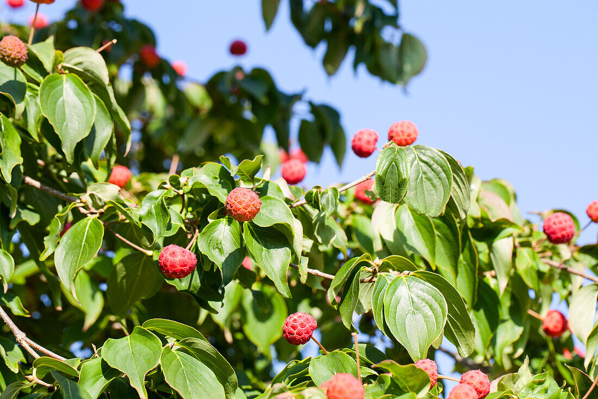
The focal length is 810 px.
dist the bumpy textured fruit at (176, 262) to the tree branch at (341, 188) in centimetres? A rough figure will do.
About 11 cm
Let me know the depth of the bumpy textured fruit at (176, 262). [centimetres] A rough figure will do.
About 48 cm
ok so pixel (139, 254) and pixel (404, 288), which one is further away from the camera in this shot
Pixel (139, 254)
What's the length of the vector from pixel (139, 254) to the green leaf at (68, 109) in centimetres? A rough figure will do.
About 11 cm
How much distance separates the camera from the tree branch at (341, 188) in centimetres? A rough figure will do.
About 51 cm
